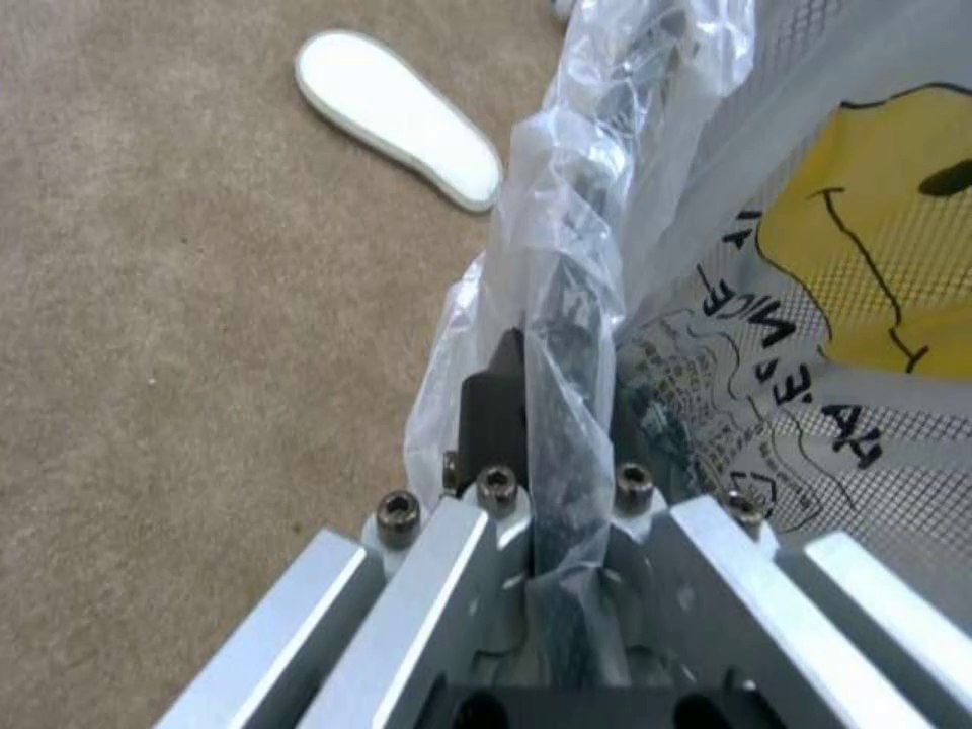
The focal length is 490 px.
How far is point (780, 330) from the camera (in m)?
0.227
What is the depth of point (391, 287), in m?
0.498
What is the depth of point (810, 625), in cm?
6.6
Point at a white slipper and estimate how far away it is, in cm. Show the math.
Position in the image: (352, 77)
Opposite edges: (381, 150), (425, 82)
Apparent size = √((425 - 381)² + (150 - 82)²) = 81 px
True size ≈ 9.4 cm
Depth = focal length · true size / apparent size = 490 · 9.4 / 81 = 56.9 cm
